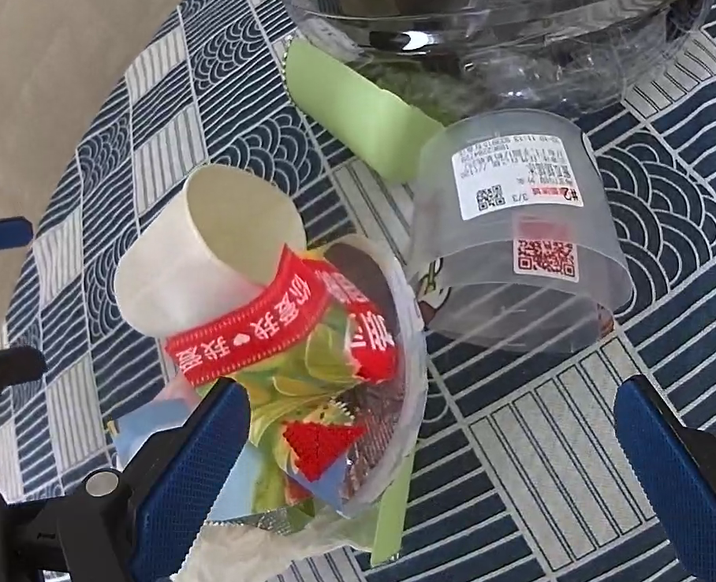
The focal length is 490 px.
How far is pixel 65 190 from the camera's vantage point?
0.410m

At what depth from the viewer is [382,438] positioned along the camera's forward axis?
0.430ft

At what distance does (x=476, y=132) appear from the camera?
0.501 feet

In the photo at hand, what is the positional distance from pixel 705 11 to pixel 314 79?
19.1 cm

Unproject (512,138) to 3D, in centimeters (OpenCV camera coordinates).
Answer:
(4.9, -4.9, 14.5)

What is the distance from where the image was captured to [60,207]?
40.5 centimetres

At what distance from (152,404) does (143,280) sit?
0.070 meters

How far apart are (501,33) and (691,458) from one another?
0.462 ft

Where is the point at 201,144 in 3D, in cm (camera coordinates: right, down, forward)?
(-11.5, -10.2, 32.7)

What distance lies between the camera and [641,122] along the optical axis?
0.635 feet

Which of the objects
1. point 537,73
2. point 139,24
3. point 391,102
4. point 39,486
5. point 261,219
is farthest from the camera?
point 139,24

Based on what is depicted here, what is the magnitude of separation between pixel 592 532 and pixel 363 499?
101 millimetres

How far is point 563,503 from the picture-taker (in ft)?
0.541

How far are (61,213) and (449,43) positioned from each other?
40.4cm

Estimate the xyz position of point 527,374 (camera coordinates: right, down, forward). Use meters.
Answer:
(0.068, 0.035, 0.187)

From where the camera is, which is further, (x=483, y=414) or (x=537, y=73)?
(x=483, y=414)

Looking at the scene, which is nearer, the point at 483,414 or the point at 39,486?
the point at 483,414

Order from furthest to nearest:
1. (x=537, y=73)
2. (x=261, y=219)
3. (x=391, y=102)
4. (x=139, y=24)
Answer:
(x=139, y=24) → (x=261, y=219) → (x=391, y=102) → (x=537, y=73)

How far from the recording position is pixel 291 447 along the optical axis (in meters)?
0.132

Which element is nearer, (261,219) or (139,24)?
(261,219)

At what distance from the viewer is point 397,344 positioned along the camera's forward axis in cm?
15.3

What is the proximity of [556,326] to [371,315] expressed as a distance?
0.081m

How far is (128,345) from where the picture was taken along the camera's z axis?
29.8 cm
